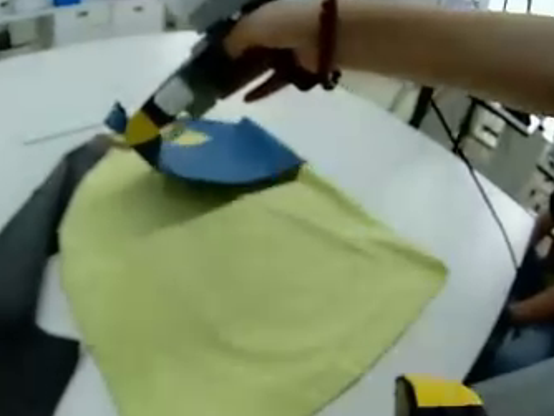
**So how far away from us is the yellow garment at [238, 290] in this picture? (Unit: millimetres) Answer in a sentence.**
The depth of the yellow garment at [238, 290] is 296 millimetres.

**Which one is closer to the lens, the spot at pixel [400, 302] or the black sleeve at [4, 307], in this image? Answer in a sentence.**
Looking at the spot at pixel [400, 302] and the black sleeve at [4, 307], what sits nearer the lens is the black sleeve at [4, 307].

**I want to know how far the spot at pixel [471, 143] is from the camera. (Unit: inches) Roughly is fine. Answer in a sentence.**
The camera sees the spot at pixel [471, 143] at a depth of 117 inches.

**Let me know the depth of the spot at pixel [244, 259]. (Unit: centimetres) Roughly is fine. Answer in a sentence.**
The depth of the spot at pixel [244, 259] is 33 centimetres.

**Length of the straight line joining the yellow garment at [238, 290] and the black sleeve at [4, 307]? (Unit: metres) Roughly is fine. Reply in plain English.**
Straight-line distance, the yellow garment at [238, 290] to the black sleeve at [4, 307]: 0.20 metres.

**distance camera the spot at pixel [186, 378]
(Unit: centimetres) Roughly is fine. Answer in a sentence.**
Seen from the camera, the spot at pixel [186, 378] lies at a depth of 22 centimetres.

